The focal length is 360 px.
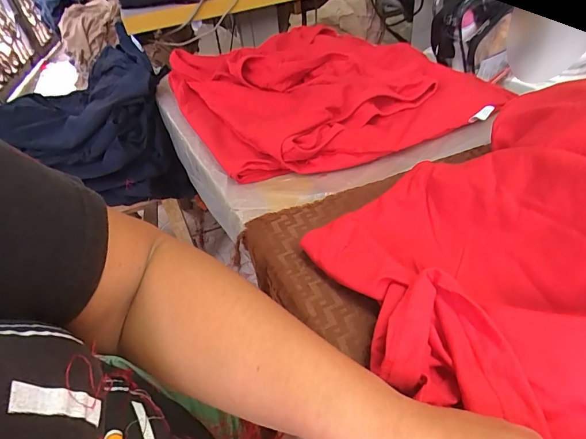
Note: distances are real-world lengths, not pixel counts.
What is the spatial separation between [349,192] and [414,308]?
193 millimetres

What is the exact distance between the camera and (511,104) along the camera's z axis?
0.395 metres

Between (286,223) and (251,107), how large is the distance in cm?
28.0

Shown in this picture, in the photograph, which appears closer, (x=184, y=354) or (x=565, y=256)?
(x=184, y=354)

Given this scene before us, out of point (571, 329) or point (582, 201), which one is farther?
point (582, 201)

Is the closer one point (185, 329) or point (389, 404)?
point (389, 404)

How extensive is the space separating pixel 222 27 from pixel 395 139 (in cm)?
129.9

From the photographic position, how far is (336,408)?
17.9 centimetres

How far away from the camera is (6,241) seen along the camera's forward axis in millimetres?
157

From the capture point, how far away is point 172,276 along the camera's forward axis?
0.225 metres

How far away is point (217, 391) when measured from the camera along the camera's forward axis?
21.0 centimetres

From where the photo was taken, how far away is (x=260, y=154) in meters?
0.484

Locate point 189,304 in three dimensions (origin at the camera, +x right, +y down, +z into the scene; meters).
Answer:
(-0.062, 0.051, 0.216)

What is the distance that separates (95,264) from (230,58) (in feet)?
1.785

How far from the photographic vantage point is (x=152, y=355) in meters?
0.226

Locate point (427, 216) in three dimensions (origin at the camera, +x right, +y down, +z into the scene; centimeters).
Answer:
(14.0, -0.3, 37.5)

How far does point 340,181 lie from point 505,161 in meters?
0.180

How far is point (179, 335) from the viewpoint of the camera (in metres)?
0.216

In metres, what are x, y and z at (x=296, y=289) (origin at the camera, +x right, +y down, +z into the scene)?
(0.003, 0.064, 0.327)

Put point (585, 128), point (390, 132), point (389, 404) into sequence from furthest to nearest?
point (390, 132) > point (585, 128) > point (389, 404)

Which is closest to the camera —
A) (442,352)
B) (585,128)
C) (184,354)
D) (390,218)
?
(184,354)

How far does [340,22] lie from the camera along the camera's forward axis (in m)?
1.434

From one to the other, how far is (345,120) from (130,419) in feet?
1.402
